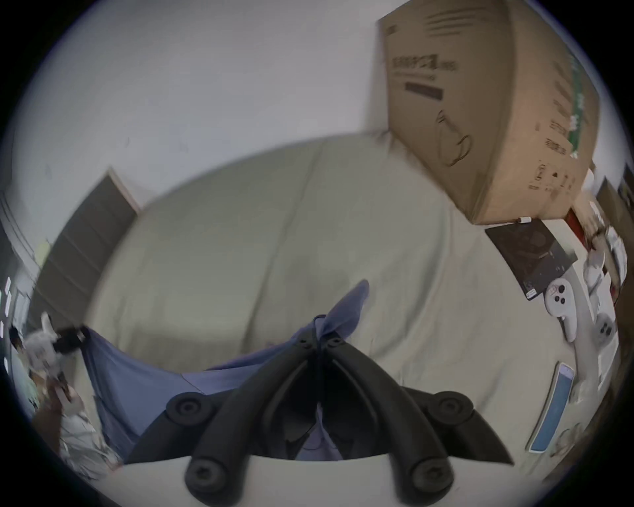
the surface at x=288, y=205 to the surface at x=225, y=271 straight line (cm) = 19.4
camera-to-surface at x=413, y=227 distance (cm) = 30.3
line length the surface at x=168, y=212 to the surface at x=376, y=337 (cm) = 77.7
closer: the surface at x=288, y=205 or the surface at x=225, y=271 = surface at x=225, y=271
the surface at x=413, y=227 to the surface at x=396, y=370 straight line (cm) = 23.4
distance camera to the surface at x=168, y=212 (cm) = 56.2
less depth (the surface at x=396, y=370 vs the surface at x=376, y=337) = surface at x=396, y=370
the surface at x=454, y=137 camera distance (cm) = 26.4
